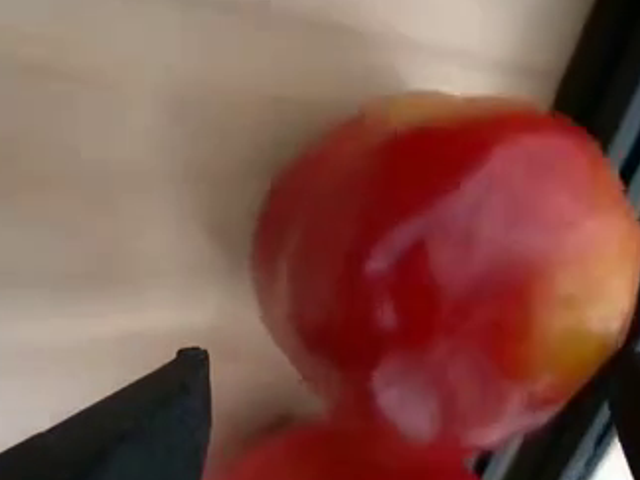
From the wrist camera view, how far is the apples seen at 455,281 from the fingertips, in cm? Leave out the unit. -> 2.2
